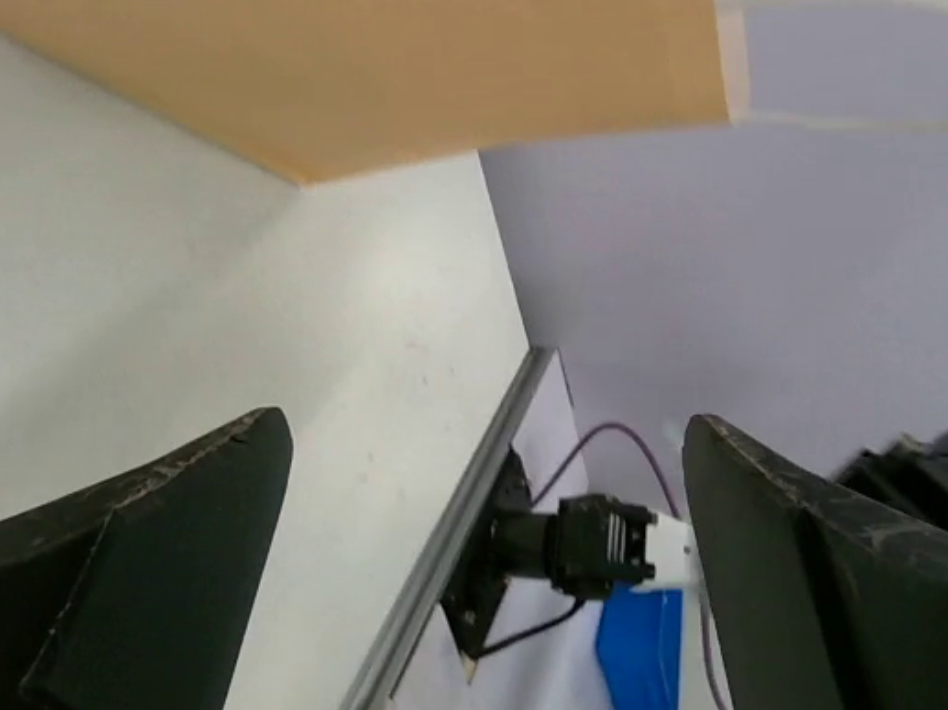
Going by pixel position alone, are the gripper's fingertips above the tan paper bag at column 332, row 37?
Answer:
No.
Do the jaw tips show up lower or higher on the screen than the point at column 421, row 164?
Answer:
The jaw tips are lower in the picture.
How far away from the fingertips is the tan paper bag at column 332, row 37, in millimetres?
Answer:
The distance separating the tan paper bag from the fingertips is 190 mm.
